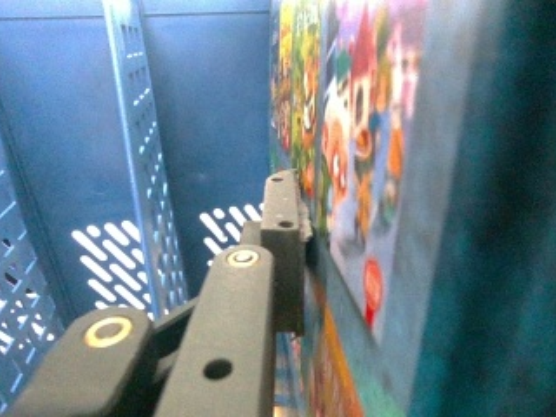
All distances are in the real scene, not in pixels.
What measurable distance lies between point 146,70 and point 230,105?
0.052m

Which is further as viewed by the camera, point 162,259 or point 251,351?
point 162,259

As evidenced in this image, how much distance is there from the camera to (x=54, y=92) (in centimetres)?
21.8

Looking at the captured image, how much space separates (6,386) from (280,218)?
186 mm

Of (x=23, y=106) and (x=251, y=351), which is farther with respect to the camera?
(x=23, y=106)

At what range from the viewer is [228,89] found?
0.236 meters

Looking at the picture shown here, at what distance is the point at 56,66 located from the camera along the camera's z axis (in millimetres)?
213

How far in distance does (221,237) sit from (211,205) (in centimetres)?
2.6

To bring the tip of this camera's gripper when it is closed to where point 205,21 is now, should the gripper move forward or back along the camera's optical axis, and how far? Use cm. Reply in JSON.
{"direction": "forward", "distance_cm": 10.7}

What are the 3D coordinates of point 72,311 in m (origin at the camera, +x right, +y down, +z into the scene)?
(-0.146, 0.073, 0.276)

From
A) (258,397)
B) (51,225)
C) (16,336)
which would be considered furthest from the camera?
(51,225)

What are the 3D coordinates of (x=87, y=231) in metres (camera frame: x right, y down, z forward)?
(-0.125, 0.015, 0.256)

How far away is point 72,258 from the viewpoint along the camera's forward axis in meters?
0.261

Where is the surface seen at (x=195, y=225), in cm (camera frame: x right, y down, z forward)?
(-5.8, 1.2, 27.2)

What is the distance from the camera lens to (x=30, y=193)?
23.5 centimetres

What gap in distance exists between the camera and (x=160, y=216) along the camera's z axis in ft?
0.643

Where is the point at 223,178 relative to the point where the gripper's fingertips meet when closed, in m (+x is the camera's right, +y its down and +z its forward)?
(-0.054, -0.023, 0.150)

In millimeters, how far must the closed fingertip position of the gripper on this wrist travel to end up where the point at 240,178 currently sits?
159

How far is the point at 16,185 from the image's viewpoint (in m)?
0.225

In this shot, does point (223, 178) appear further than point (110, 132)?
Yes

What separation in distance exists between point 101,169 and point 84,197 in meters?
0.022

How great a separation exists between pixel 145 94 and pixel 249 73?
0.224 ft

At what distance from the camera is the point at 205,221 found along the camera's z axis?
0.272 metres

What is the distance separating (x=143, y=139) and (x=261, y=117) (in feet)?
0.304

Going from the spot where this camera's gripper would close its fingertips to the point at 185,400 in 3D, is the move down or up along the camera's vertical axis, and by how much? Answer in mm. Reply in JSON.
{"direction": "down", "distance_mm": 23}

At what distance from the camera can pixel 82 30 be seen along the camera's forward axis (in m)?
0.209

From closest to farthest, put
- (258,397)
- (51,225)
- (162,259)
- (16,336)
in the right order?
(258,397), (162,259), (16,336), (51,225)
